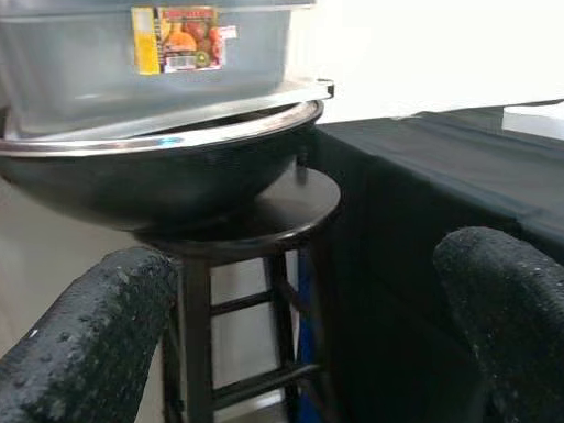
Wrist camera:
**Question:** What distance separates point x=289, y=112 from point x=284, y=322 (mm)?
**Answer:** About 477 mm, straight-line.

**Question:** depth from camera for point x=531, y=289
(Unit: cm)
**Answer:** Around 7.3 cm.

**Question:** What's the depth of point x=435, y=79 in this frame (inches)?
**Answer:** Looks like 34.3 in.

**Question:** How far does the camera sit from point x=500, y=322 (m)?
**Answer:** It's about 0.080 m away.

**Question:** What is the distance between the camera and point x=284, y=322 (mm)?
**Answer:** It's 802 mm away.

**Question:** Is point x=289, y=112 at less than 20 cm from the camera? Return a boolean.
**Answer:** False

